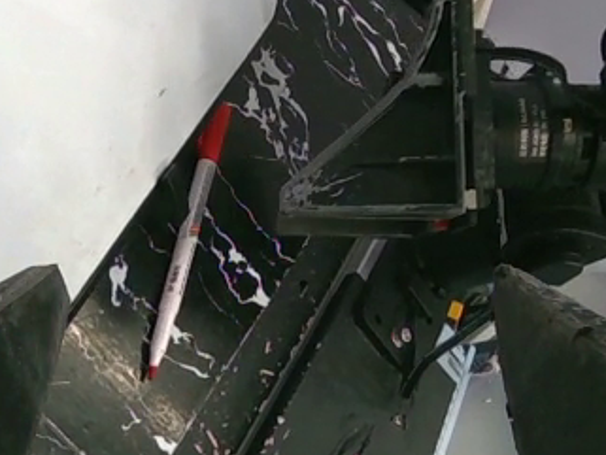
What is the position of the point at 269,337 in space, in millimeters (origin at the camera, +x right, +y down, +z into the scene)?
(-20, 64, 434)

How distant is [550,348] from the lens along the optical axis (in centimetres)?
11.8

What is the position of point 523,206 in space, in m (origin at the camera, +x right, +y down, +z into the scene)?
(0.124, -0.012, 0.419)

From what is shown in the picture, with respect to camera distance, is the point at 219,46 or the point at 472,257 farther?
the point at 472,257

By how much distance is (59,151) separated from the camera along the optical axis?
0.29m

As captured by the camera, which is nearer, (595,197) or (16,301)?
(16,301)

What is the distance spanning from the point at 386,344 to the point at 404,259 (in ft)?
0.23

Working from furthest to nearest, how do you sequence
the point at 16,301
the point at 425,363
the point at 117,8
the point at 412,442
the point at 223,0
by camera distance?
the point at 412,442 > the point at 425,363 > the point at 223,0 > the point at 117,8 > the point at 16,301

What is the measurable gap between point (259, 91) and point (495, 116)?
0.622 ft

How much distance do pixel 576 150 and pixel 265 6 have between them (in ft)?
0.69

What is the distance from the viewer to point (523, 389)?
0.425ft

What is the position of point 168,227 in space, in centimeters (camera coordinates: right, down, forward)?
(-7.3, 0.0, 39.8)

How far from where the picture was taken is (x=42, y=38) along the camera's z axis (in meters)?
0.27

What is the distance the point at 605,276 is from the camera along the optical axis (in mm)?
787

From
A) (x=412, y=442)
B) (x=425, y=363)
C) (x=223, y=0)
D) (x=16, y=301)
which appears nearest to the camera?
(x=16, y=301)

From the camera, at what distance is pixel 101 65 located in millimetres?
307

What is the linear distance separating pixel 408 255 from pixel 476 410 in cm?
12.7

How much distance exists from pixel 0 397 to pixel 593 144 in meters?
0.31

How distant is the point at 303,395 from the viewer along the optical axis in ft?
1.42

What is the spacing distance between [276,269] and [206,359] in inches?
3.14

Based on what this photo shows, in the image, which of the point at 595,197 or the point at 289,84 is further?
the point at 289,84

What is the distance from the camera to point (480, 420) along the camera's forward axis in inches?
21.62

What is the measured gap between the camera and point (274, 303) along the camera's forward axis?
1.455ft
